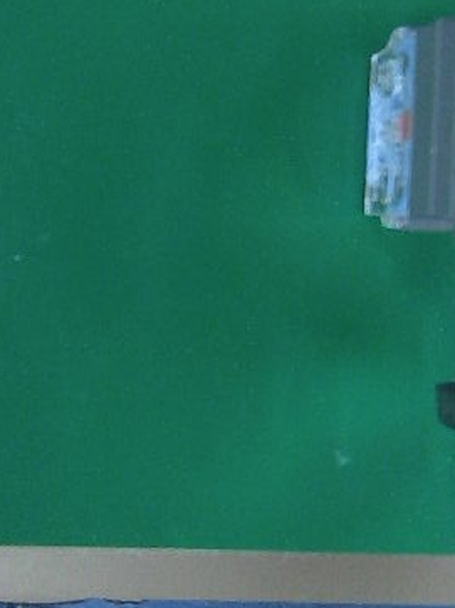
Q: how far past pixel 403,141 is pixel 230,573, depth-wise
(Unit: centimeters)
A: 9.2
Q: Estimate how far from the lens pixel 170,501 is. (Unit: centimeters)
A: 15.4
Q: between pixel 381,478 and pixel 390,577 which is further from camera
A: pixel 390,577
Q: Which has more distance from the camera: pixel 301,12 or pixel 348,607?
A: pixel 348,607
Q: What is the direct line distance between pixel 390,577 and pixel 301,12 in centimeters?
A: 17.0
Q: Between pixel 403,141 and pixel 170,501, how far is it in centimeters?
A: 8.1
